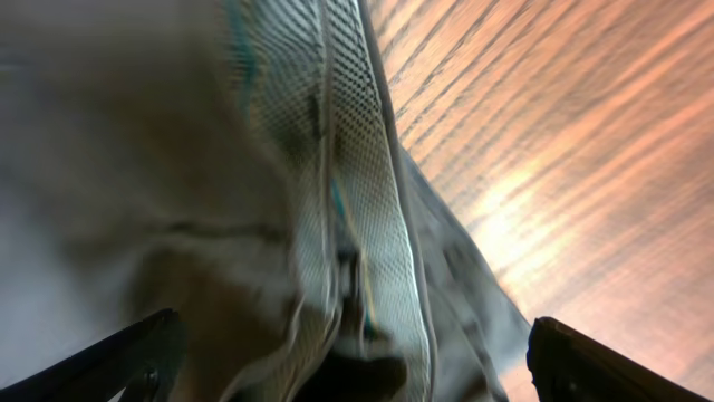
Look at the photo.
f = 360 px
the spot at pixel x=157, y=208 camera distance - 0.145 m
sensor-to-spot at pixel x=500, y=46 distance - 0.138 m
d(the spot at pixel x=422, y=357, the spot at pixel x=500, y=46) - 0.144 m
extra depth of the spot at pixel x=573, y=181 over the spot at pixel x=548, y=333 - 0.076 m
closer to viewer the spot at pixel x=422, y=357 vs the spot at pixel x=608, y=385 - the spot at pixel x=608, y=385
the spot at pixel x=157, y=208 ↔ the spot at pixel x=548, y=333 distance - 0.142 m
